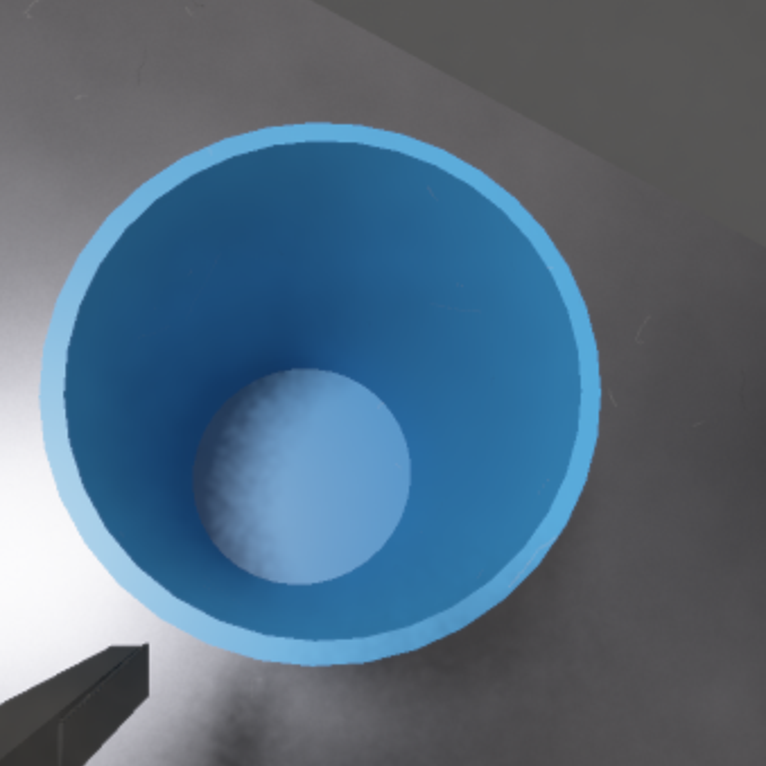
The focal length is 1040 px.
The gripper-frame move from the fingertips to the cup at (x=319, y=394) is 0.048 meters to the left, 0.030 meters up and 0.092 meters forward.
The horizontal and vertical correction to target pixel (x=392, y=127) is 0.035 meters to the left and 0.097 meters up.
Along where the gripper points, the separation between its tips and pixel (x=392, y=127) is 0.122 meters.
